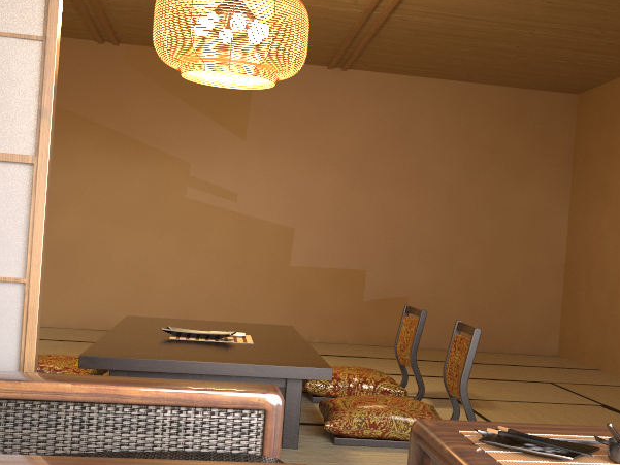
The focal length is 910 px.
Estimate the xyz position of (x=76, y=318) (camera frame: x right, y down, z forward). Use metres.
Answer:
(-2.02, 0.75, 8.09)

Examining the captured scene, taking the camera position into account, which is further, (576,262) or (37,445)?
(576,262)

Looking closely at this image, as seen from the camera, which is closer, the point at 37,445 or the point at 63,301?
the point at 37,445

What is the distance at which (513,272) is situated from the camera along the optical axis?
8.50 m

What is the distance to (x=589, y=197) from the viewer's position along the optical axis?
810cm

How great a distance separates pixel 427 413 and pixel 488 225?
15.4ft

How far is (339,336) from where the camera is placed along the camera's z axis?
832cm

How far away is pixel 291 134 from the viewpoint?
8304 mm

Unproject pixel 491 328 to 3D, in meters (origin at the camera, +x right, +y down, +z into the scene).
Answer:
(1.70, 0.90, 8.47)

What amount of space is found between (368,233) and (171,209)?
1.77 metres

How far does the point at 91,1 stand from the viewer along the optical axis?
6.80 metres

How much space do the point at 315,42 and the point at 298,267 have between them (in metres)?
2.04

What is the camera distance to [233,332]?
4590 millimetres

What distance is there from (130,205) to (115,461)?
7060 millimetres

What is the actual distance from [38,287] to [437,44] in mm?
5367

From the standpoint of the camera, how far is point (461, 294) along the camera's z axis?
8449mm

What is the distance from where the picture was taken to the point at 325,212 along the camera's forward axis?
27.3 ft

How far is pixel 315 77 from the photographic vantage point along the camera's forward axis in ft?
27.3

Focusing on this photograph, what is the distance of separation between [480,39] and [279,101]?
214cm

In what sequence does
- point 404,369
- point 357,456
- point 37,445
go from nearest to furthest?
point 37,445
point 357,456
point 404,369

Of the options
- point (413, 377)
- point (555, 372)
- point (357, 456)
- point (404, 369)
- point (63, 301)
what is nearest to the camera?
point (357, 456)

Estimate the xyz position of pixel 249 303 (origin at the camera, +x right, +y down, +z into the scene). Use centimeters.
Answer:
(-54, 64, 825)

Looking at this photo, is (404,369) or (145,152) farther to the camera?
(145,152)
